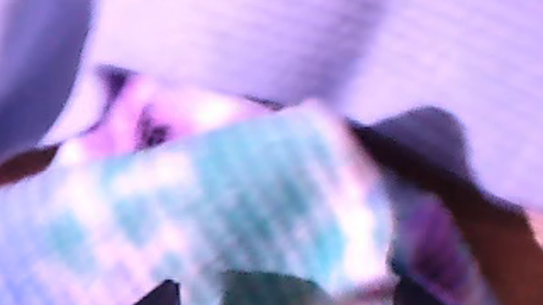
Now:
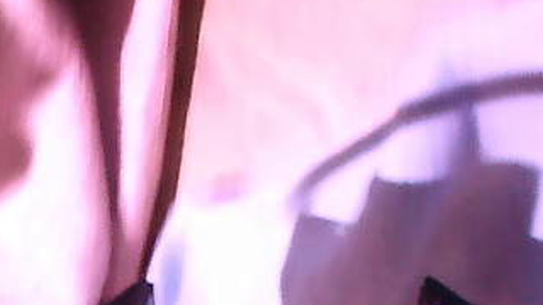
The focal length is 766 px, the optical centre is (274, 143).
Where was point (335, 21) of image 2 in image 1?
out of view
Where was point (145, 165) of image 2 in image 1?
out of view
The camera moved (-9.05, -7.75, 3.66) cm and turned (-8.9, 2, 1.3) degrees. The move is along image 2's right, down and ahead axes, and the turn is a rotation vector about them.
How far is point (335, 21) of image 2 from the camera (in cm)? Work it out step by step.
In image 1: out of view, so can't triangulate
Estimated depth ≈ 18.8 cm
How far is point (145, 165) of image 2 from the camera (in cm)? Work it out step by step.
In image 1: out of view, so can't triangulate
Estimated depth ≈ 19.9 cm
